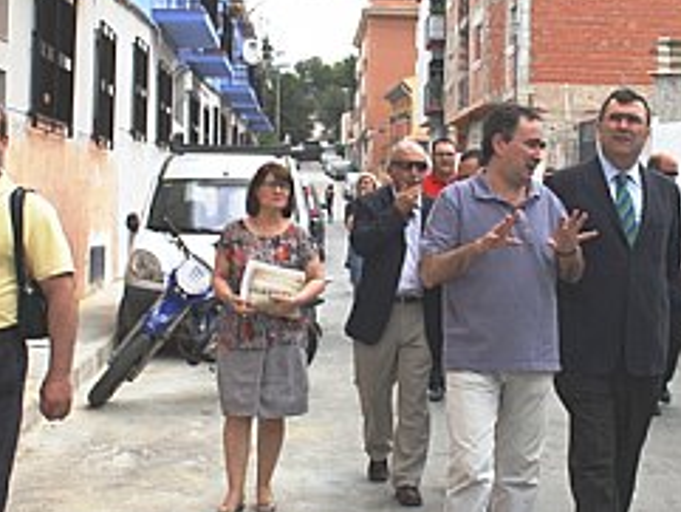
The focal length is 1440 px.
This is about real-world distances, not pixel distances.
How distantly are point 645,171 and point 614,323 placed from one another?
624 mm

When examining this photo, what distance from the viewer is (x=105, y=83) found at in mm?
19602

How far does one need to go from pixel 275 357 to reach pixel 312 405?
3625mm

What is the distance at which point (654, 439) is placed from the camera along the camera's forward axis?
9.05 m

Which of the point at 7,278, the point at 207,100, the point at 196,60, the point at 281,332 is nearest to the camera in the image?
the point at 7,278

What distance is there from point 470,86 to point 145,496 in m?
45.0

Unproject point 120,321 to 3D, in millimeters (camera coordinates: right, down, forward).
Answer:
(-1886, 551, 12458)

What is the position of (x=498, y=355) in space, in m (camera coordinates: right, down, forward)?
(0.56, 0.35, 5.12)

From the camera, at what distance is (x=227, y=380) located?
6.84 meters

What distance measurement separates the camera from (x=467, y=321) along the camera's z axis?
5174mm

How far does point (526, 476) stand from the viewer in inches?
206

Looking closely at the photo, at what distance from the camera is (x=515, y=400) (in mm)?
5209

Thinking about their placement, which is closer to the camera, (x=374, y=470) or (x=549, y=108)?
(x=374, y=470)

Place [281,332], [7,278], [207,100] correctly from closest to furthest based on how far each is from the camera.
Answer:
1. [7,278]
2. [281,332]
3. [207,100]

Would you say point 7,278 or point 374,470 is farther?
point 374,470

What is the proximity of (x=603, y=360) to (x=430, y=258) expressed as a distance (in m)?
0.73

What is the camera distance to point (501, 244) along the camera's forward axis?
16.6 feet

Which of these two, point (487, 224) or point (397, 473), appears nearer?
point (487, 224)

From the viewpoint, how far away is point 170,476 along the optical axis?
797 centimetres

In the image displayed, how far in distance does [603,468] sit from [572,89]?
120 ft

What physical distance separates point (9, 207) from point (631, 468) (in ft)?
8.36

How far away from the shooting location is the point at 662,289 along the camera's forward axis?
542cm

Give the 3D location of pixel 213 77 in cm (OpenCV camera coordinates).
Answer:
(-311, -437, 3516)
